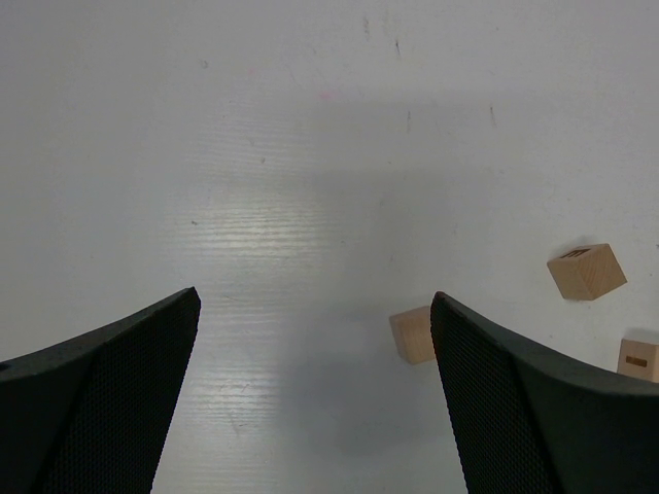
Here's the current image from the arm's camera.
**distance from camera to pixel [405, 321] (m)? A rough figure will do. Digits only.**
0.26

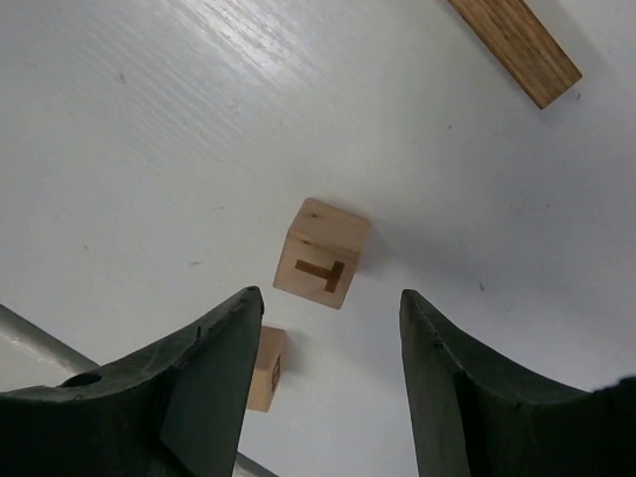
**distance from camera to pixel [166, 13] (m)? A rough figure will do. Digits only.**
0.17

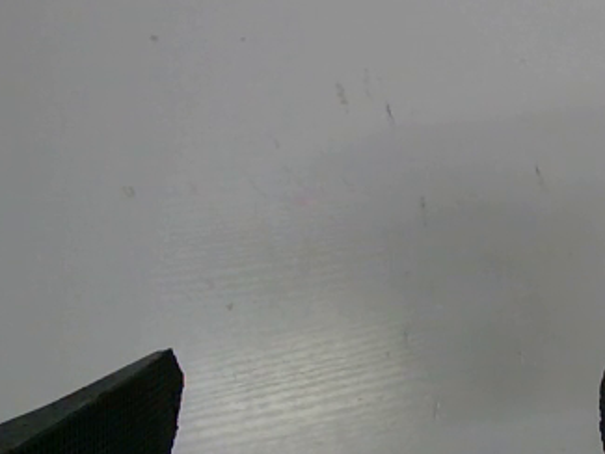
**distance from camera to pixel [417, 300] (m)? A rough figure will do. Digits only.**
0.36

